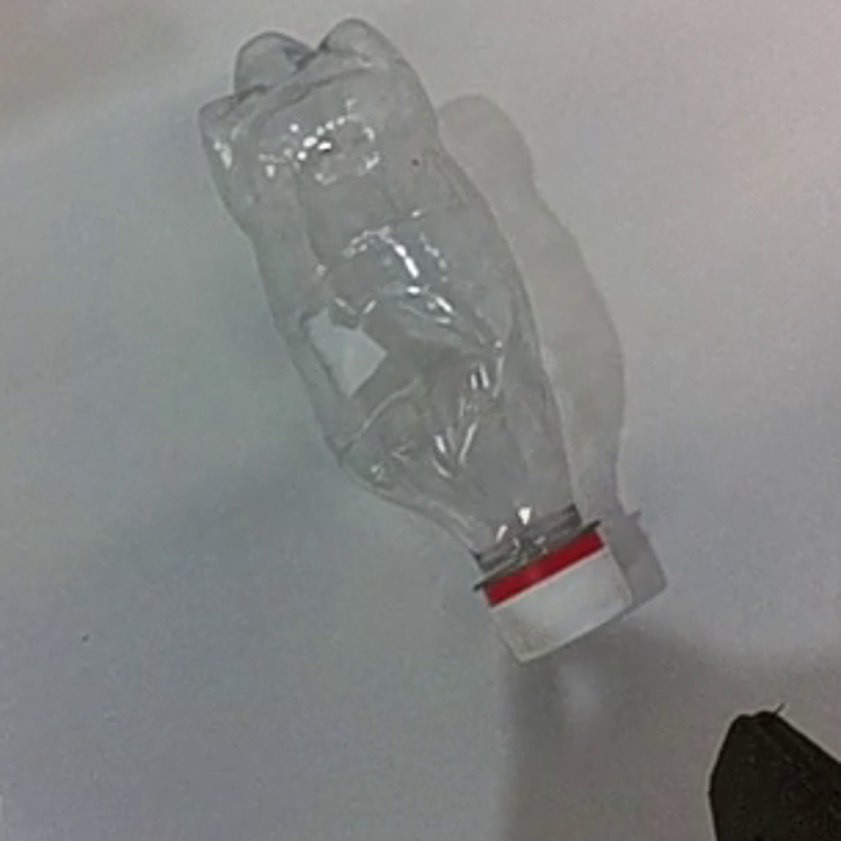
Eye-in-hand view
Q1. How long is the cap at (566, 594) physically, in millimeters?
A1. Estimated 30 mm.

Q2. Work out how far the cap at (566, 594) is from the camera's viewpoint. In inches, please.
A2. 7.5 in, roughly.

